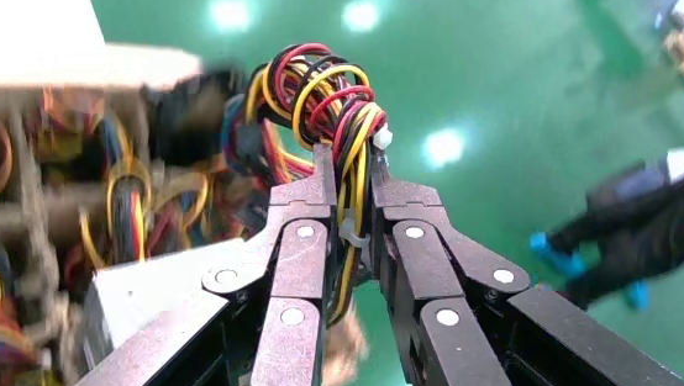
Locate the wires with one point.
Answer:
(321, 102)

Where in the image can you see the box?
[146, 300]

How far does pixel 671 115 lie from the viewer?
159.36 inches

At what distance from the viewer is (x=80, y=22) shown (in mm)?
715

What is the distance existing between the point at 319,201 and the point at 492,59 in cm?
296.9

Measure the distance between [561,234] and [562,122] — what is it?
0.984 meters

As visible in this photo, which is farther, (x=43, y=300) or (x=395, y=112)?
(x=395, y=112)

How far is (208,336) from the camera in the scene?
0.090 meters

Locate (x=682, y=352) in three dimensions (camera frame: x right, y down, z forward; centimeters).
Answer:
(150.7, 70.4, 250.3)

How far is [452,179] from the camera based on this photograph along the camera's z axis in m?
2.258

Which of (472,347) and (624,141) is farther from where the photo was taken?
(624,141)

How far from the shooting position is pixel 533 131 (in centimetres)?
280.1

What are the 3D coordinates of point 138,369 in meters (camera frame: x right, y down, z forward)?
(-0.030, 0.026, 0.080)

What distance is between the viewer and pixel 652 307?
8.296 ft

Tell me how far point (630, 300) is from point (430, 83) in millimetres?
1296

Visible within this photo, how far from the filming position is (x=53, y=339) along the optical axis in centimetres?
31.5

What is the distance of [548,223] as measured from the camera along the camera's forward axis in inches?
98.35

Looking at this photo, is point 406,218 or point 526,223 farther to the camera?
point 526,223

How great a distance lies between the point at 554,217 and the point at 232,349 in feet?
8.700
